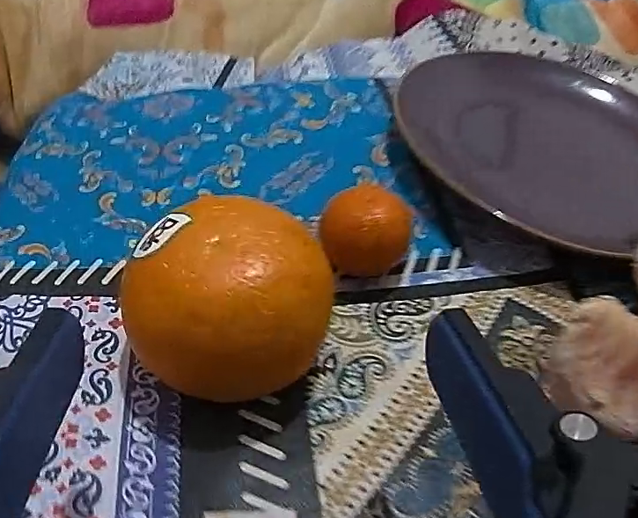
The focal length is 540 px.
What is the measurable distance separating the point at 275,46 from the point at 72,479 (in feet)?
1.398

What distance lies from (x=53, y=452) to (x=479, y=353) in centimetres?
12.8

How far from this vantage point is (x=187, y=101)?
29.2 centimetres

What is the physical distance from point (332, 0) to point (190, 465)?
458 millimetres

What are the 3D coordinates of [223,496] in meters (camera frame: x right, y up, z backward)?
(-0.026, -0.070, -0.146)

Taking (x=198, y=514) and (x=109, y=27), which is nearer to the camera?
(x=198, y=514)

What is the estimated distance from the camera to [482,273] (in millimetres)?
221

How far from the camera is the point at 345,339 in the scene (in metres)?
0.194

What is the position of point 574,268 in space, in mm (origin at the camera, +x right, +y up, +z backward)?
(114, -8, -223)

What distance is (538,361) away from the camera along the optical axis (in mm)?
190

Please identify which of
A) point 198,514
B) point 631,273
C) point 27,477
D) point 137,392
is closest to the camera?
point 27,477

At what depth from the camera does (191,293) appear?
143 mm

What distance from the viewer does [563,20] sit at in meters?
0.575

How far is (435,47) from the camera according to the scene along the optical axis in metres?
0.444

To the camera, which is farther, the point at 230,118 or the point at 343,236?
the point at 230,118

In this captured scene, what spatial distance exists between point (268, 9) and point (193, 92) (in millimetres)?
241

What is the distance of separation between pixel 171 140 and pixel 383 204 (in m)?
0.125

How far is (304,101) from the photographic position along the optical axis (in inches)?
11.73

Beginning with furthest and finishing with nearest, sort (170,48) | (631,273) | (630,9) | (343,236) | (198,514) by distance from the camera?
(630,9), (170,48), (631,273), (343,236), (198,514)

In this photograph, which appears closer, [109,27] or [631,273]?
[631,273]

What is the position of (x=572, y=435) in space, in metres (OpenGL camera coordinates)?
(0.040, -0.029, -0.075)

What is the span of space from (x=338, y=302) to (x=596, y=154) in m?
0.188

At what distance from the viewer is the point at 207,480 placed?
15.0cm
